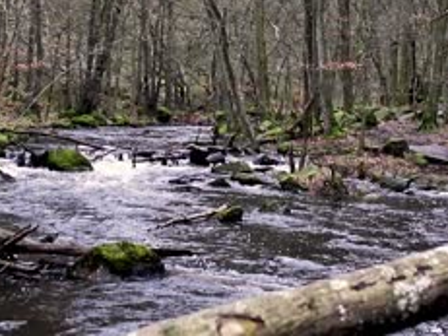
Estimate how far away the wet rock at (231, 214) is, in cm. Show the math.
Edges: (215, 214), (243, 214)
True size ≈ 38.3 cm
Size in the image = 243 - 215 = 28 px
Focal length ≈ 870 px
Depth = focal length · true size / size in the image = 870 · 38.3 / 28 = 1190.0 cm
